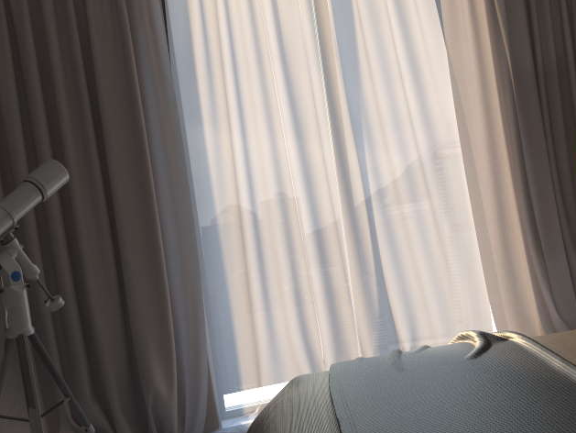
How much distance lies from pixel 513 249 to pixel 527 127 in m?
0.67

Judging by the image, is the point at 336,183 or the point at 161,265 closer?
the point at 161,265

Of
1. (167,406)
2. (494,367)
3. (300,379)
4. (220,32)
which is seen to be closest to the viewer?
(494,367)

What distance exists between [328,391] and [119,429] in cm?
175

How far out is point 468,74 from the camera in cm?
422

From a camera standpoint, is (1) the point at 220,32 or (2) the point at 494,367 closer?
(2) the point at 494,367

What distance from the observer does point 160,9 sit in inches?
154

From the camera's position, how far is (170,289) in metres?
3.95

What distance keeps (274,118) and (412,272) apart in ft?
3.53

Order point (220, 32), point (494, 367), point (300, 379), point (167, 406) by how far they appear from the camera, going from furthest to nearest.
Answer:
point (220, 32), point (167, 406), point (300, 379), point (494, 367)

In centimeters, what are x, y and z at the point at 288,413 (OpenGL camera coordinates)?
(0, -54, -223)

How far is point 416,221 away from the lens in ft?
13.9

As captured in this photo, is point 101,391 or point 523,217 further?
point 523,217

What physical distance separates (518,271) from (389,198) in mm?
802

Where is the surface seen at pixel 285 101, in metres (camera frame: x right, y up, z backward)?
(-0.01, 0.59, -4.13)

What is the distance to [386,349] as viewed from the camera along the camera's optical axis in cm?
418

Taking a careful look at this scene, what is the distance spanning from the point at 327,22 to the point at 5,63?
152cm

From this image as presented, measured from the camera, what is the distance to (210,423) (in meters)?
4.10

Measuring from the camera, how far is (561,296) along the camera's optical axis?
4.24m

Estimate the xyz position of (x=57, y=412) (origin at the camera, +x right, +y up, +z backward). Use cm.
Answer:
(-105, -90, -384)

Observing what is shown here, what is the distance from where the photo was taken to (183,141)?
13.1 ft

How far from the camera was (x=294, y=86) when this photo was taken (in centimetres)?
405

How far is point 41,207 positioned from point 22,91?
1.78 ft
